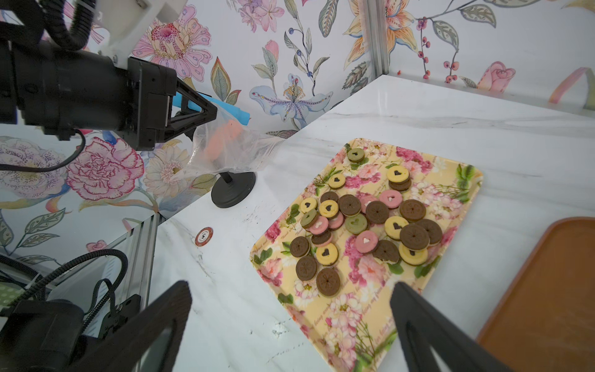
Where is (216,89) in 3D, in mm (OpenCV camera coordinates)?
(-171, -190, 480)

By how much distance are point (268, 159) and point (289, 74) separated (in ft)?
0.686

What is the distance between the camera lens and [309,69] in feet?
1.788

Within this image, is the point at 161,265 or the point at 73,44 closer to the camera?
the point at 73,44

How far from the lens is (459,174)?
0.294 meters

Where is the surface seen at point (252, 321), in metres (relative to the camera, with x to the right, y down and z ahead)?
(-0.051, 0.177, 0.277)

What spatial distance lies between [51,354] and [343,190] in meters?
0.404

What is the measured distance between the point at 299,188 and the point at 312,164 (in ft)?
0.205

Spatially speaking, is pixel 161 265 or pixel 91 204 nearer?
pixel 161 265

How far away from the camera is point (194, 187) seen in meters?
0.564

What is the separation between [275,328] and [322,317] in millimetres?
62

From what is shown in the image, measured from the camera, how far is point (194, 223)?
463 mm

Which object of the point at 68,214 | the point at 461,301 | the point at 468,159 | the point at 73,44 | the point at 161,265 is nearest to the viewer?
the point at 73,44

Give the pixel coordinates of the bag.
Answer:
(231, 148)

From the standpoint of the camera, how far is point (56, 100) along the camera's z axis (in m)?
0.134

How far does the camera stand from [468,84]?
1.442ft

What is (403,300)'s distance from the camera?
0.290 feet

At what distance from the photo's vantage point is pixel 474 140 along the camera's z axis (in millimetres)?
326
